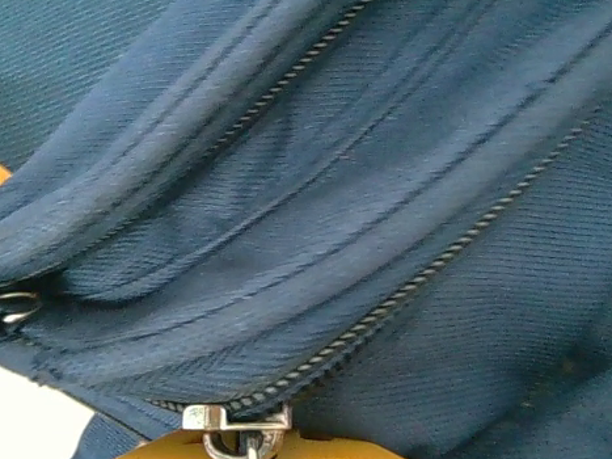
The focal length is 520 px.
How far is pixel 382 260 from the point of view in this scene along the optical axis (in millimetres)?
74

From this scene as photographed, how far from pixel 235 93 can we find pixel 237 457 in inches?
2.18

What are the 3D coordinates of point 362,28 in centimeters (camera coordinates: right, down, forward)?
(0.9, -3.2, 8.4)

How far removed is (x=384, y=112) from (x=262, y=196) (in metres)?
0.024

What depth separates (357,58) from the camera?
0.280 feet

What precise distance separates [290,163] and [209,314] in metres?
0.028

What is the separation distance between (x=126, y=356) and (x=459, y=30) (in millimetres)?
72

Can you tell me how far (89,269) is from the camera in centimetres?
8.6

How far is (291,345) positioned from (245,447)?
1.7 centimetres

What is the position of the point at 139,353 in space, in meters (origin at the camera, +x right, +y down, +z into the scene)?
(-0.025, 0.018, 0.074)

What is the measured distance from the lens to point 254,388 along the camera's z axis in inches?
2.83

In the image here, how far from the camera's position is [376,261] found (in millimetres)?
74

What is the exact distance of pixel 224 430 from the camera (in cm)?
7.6

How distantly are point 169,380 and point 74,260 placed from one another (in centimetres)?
3.0

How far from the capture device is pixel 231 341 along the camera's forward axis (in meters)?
0.073

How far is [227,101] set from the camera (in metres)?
0.083

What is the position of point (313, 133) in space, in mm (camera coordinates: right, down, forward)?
(1, -16, 87)

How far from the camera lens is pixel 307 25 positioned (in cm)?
8.1
